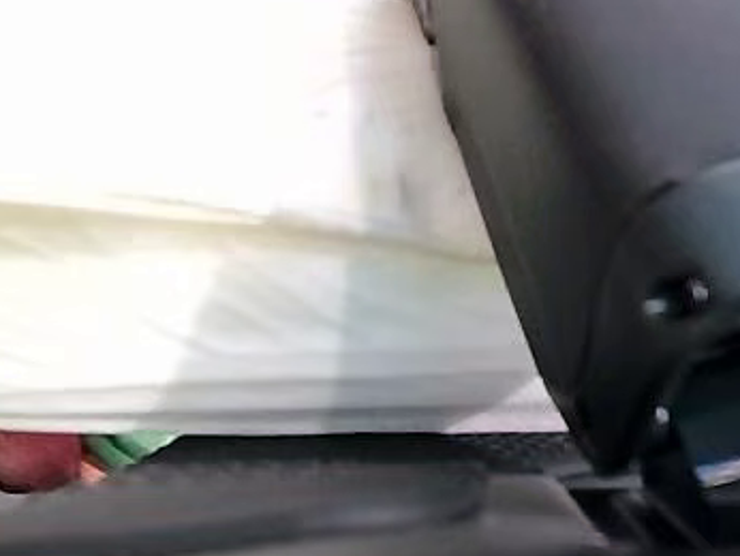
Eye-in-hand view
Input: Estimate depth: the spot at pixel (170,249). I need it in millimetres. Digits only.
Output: 94
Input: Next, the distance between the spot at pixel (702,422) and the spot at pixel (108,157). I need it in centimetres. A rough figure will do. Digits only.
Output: 8
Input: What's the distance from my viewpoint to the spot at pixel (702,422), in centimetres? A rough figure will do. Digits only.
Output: 6
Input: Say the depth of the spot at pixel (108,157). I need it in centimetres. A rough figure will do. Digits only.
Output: 9
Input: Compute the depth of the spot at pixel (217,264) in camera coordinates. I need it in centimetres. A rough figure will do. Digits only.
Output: 9
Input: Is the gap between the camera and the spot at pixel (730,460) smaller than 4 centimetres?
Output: no
